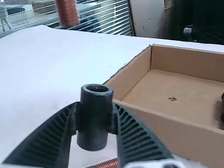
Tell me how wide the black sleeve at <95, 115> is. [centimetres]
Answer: I'd estimate 2.4 centimetres.
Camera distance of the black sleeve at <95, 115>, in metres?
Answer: 0.119 metres, roughly.
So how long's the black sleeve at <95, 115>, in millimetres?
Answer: That's around 41 millimetres.
